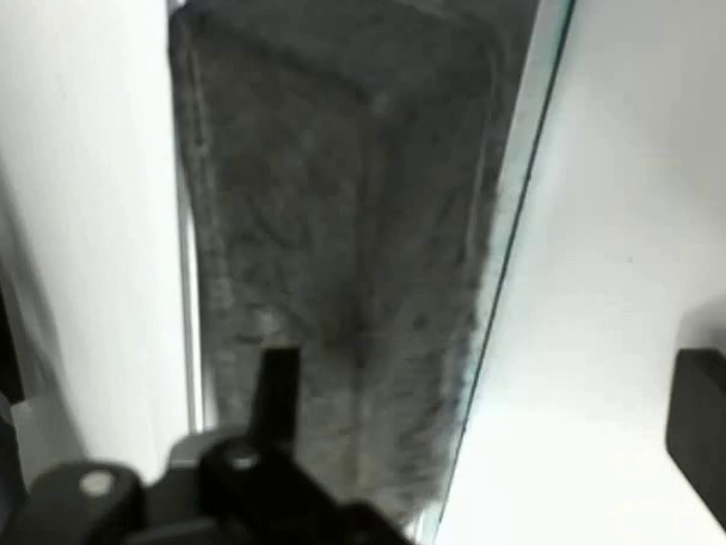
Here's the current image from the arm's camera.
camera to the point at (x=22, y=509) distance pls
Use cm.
Approximately 10.5 cm.
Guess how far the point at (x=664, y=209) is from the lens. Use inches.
Depth: 7.0 in.
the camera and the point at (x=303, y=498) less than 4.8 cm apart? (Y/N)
N
